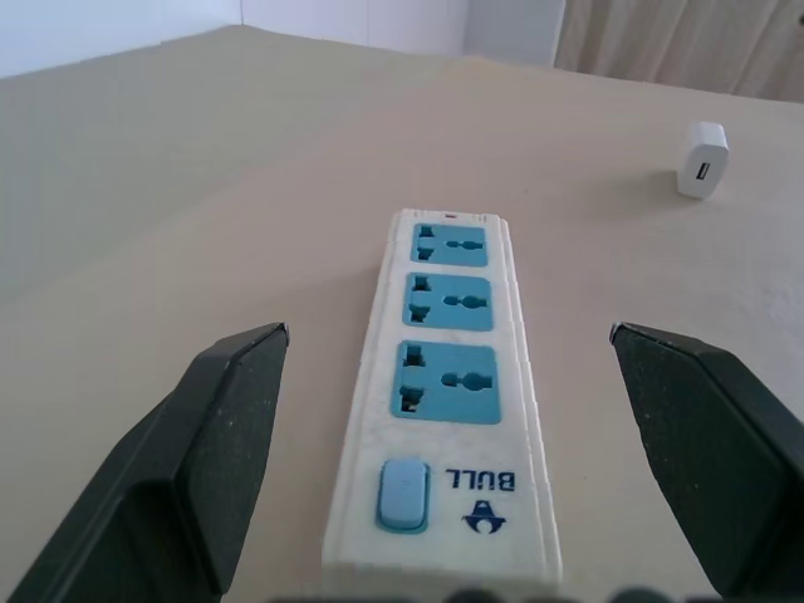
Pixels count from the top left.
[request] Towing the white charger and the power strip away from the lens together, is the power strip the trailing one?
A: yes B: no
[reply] A
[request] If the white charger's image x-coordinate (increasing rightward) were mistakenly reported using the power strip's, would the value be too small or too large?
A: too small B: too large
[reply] A
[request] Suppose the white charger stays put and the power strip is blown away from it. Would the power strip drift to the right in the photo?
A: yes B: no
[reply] B
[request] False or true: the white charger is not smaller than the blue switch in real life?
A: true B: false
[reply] A
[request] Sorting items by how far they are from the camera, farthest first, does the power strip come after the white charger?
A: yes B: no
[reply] A
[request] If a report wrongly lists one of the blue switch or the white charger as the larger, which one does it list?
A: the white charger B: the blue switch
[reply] B
